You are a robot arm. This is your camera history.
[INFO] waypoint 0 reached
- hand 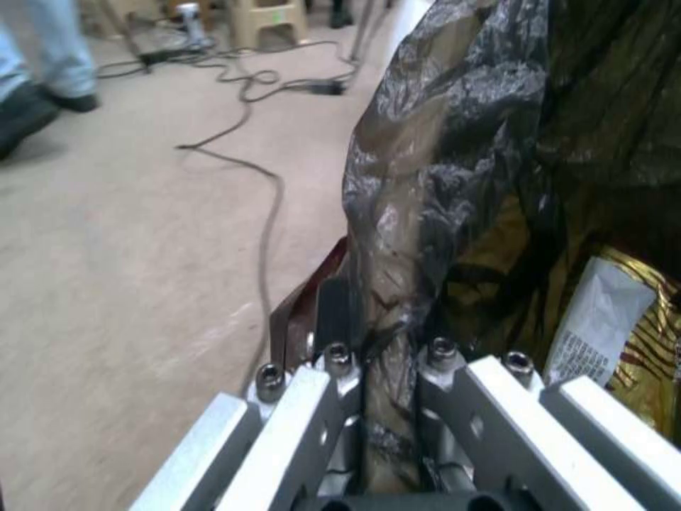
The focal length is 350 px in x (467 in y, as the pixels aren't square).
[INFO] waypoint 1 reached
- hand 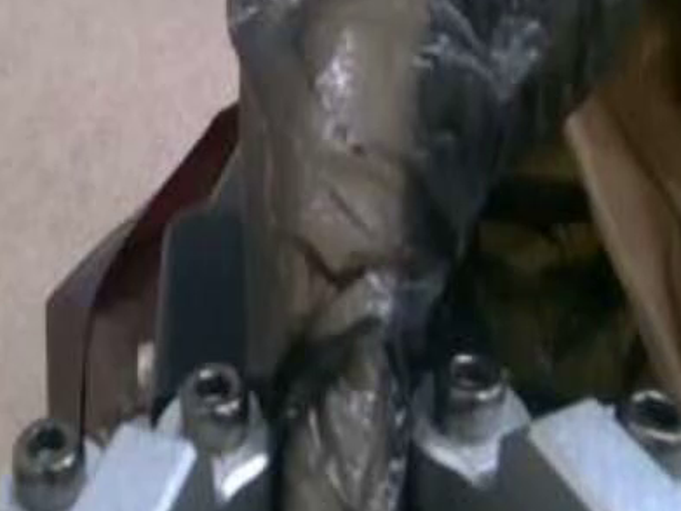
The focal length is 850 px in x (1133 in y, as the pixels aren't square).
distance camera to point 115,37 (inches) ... 35
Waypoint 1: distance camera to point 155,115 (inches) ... 32
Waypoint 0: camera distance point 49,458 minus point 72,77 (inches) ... -32
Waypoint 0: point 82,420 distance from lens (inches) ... 23
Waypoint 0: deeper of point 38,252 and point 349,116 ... point 349,116
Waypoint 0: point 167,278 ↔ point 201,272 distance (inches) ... 3
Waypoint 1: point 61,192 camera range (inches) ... 29
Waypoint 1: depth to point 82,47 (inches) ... 34
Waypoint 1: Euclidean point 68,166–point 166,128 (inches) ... 4
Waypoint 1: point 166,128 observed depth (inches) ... 31
